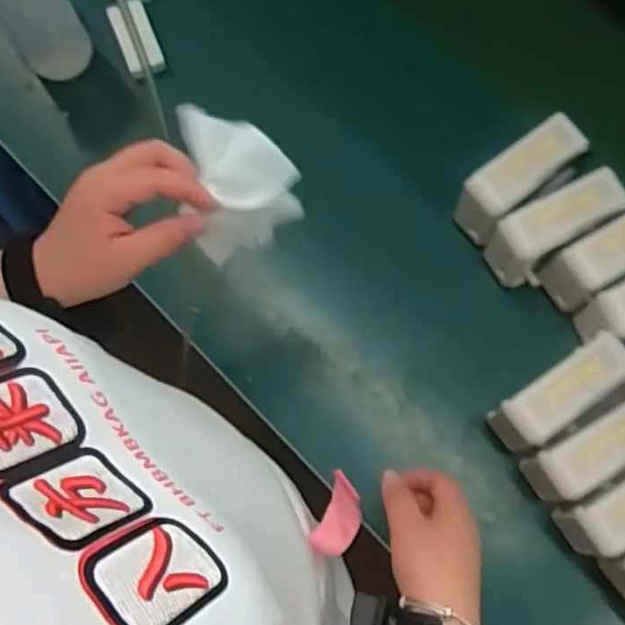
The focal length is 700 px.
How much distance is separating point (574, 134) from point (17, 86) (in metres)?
0.622

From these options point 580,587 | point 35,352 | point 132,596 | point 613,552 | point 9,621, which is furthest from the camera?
point 580,587

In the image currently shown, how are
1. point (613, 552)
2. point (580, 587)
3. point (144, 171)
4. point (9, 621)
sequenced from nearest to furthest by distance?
point (9, 621), point (144, 171), point (613, 552), point (580, 587)

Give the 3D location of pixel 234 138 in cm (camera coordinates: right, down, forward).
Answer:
(-5.2, -11.8, 49.7)

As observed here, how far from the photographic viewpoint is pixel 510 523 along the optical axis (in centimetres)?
65.6

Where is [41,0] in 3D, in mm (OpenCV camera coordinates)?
(-279, -320, 774)

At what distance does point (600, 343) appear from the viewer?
60.4 centimetres

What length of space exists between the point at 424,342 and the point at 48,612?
64.2cm

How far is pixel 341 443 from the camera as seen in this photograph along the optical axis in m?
0.687

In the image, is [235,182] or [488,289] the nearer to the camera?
[235,182]

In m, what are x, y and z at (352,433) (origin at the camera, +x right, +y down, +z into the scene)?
(0.041, 0.124, 0.692)

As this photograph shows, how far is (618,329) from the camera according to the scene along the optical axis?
623mm

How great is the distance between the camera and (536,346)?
78.1cm

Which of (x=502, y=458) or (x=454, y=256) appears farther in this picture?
(x=454, y=256)

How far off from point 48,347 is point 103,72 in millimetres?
555

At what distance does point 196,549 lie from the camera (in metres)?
0.276

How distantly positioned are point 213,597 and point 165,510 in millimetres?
42

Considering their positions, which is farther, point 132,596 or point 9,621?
point 132,596

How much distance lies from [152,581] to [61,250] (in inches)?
11.36

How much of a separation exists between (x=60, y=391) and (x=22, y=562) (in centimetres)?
8.7

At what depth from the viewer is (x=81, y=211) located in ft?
1.528

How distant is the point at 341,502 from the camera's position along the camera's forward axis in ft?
1.721

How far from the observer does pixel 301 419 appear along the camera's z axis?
70.0 centimetres
